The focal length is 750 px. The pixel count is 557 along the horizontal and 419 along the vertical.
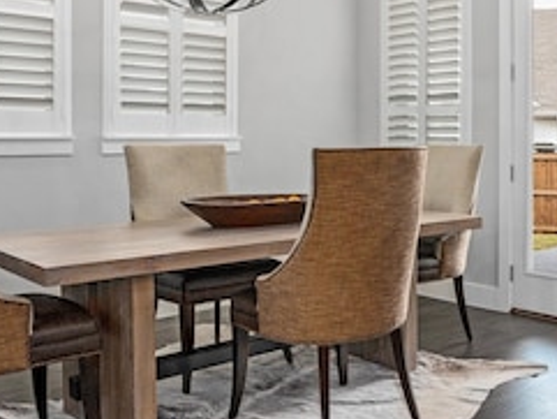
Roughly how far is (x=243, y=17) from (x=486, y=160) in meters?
1.86

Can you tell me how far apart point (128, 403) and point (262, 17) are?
309 cm

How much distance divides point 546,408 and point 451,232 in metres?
0.93

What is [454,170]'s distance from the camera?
4090mm

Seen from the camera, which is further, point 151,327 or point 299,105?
point 299,105

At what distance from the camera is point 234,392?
3.02 metres

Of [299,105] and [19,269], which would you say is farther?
[299,105]

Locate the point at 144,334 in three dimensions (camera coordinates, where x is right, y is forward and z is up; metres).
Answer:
(-0.43, 2.75, -0.42)

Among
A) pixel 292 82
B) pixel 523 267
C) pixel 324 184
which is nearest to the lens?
pixel 324 184

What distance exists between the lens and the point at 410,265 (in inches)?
112

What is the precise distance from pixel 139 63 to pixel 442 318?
237 cm

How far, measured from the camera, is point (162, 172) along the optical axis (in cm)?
399

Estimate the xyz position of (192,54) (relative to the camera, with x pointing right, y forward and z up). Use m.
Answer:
(-0.50, 4.89, 0.98)

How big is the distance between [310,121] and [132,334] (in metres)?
3.00

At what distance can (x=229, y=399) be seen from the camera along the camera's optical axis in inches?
130

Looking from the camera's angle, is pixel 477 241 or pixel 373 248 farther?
pixel 477 241

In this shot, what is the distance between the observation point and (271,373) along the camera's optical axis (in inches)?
142

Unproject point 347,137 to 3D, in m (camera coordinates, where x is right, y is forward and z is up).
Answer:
(0.54, 5.66, 0.54)

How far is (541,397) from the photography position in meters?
3.06

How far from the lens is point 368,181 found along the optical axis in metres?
2.57

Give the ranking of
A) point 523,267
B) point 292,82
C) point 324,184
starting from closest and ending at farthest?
point 324,184 → point 523,267 → point 292,82

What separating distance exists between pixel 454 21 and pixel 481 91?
0.52 m

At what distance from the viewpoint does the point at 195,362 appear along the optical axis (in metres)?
3.16
